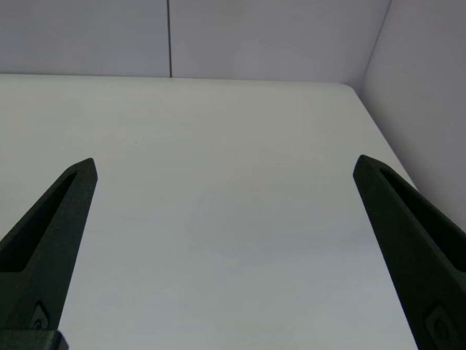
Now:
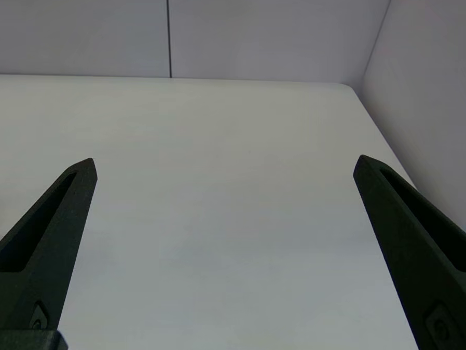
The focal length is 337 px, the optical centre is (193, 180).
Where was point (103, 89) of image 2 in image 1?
[102, 89]
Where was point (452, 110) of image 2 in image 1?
[453, 111]
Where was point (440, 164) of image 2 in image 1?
[441, 164]
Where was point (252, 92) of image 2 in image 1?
[252, 92]
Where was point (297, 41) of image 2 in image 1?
[297, 40]
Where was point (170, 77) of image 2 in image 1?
[171, 76]
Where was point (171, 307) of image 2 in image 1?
[170, 308]
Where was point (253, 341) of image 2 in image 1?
[252, 343]
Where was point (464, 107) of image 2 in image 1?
[465, 107]
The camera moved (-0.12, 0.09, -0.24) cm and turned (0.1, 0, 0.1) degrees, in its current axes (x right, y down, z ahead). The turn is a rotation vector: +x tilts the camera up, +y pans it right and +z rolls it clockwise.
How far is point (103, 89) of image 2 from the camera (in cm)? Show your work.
In image 1: (102, 89)
Lens distortion: small
Without the rotation = (102, 89) rotated by (-0.1, 0, -0.1) degrees = (102, 90)
Shift in x = 102 - 103 = -1 px, too small to triangulate
Depth ≈ 68.3 cm
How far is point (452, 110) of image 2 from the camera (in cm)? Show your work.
In image 1: (453, 111)
Lens distortion: small
Without the rotation = (453, 111) rotated by (-0.1, 0, -0.1) degrees = (453, 111)
Shift in x = 453 - 452 = 1 px, too small to triangulate
Depth ≈ 42.1 cm
